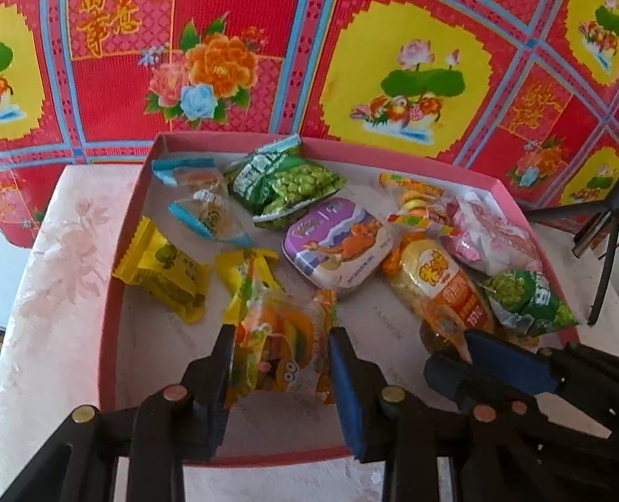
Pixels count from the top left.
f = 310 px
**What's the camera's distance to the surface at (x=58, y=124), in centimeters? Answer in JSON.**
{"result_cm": 14.5}

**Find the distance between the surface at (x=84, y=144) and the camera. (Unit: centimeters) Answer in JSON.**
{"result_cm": 16.4}

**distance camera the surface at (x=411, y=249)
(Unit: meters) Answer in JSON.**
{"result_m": 0.169}

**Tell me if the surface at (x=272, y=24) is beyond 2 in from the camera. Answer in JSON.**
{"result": true}

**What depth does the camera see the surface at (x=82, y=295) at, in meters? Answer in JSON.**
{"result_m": 0.123}

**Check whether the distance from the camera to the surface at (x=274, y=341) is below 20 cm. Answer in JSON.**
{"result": true}

